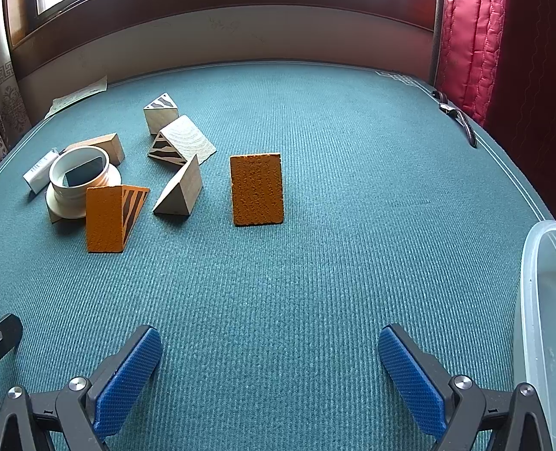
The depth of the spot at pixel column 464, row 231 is 155 millimetres.
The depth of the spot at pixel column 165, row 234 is 148 millimetres.
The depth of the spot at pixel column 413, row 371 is 72 millimetres.
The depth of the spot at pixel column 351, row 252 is 141 millimetres.
